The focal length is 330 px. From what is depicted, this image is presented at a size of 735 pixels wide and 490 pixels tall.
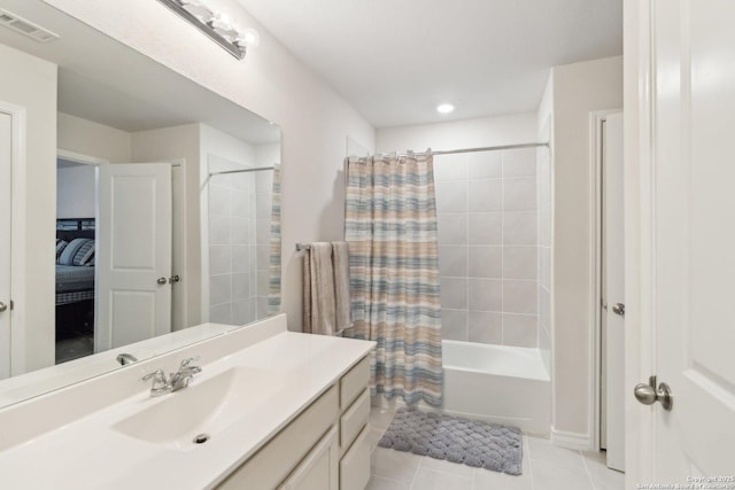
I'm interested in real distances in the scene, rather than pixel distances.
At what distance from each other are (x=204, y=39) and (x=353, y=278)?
5.60 ft

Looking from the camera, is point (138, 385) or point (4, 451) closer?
point (4, 451)

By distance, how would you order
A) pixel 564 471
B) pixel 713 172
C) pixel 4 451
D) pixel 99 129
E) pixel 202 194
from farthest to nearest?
pixel 564 471
pixel 202 194
pixel 99 129
pixel 4 451
pixel 713 172

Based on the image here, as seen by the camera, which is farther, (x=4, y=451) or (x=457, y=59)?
(x=457, y=59)

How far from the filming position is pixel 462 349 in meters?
2.96

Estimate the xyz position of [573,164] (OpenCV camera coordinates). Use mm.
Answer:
(1261, -492, 2025)

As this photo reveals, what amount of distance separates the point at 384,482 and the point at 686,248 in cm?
171

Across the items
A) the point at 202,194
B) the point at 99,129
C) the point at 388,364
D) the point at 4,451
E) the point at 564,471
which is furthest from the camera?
the point at 388,364

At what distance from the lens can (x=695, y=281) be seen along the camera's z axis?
673mm

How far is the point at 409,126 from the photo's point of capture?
3.23 m

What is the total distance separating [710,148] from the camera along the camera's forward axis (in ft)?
2.04

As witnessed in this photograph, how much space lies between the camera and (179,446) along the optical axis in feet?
3.29

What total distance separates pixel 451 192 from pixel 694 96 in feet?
8.04

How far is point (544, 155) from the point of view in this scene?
246 centimetres

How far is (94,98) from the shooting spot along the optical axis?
3.31 feet

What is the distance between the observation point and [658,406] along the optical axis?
2.72 ft

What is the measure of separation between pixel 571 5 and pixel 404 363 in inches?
90.0

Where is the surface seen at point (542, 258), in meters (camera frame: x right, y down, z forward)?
(1.37, 0.11, 2.59)

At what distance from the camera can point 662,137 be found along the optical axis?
0.79 metres

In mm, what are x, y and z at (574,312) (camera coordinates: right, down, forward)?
(1277, 418, 2041)

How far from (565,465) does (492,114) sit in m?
2.62

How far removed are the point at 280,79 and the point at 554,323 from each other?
7.19ft

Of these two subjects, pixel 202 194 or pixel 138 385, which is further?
pixel 202 194
